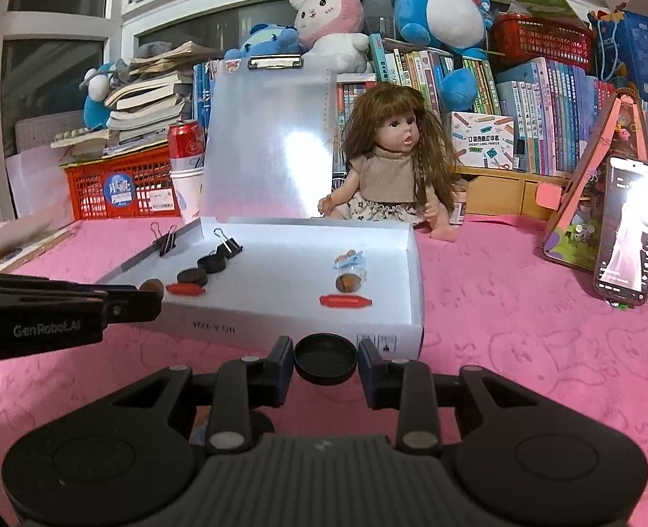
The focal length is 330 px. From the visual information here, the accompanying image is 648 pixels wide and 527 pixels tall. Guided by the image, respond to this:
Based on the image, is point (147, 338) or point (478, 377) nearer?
point (478, 377)

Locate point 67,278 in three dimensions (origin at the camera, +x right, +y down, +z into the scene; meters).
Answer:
(-0.363, 0.020, 0.364)

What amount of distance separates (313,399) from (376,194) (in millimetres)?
369

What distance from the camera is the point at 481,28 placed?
0.490 metres

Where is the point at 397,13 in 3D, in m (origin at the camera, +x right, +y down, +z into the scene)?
(0.143, -0.489, 0.499)

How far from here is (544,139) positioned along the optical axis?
48.3 cm

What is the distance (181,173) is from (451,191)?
0.447 meters

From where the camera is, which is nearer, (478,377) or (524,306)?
(478,377)

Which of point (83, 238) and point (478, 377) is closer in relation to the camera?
point (478, 377)

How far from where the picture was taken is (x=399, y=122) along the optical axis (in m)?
0.437

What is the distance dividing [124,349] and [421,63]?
25.12 inches

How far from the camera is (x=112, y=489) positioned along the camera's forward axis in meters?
0.036

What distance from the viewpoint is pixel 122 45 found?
0.706 meters

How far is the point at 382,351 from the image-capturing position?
0.717 feet

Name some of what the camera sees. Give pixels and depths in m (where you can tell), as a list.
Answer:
- shallow white box (413, 267)
- black round cap (325, 359): 0.142 m

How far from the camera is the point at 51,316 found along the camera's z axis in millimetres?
90

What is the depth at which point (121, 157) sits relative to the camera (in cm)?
58.2

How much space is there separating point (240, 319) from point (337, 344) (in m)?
0.107
